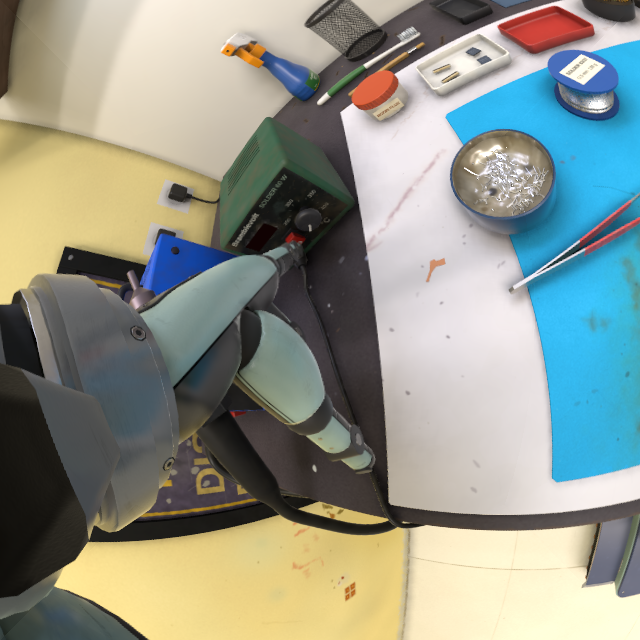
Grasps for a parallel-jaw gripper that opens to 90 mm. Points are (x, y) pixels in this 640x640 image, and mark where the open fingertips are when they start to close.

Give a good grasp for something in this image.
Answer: [[448, 209], [568, 170]]

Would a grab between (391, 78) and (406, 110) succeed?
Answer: Yes

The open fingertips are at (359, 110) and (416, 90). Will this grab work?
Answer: Yes

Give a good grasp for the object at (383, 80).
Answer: [[360, 121], [412, 79]]

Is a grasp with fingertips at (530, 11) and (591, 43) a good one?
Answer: Yes

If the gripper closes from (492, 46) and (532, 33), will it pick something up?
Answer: No

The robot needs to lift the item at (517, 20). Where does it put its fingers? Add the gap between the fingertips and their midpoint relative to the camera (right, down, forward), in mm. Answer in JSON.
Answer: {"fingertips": [[563, 25], [593, 17]], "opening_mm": 43, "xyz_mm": [230, -265, 44]}

